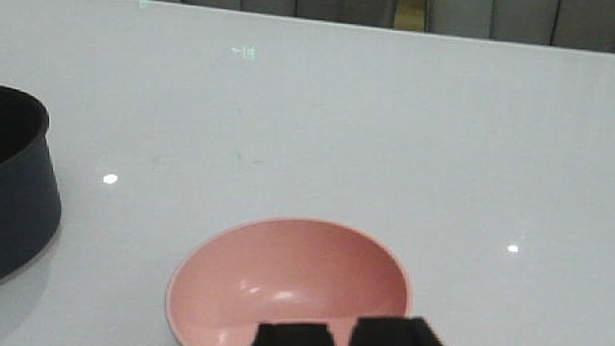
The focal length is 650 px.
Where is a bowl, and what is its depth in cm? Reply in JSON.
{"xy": [287, 269], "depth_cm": 41.1}
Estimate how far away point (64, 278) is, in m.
0.45
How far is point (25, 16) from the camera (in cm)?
90.6
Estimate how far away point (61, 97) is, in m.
0.69
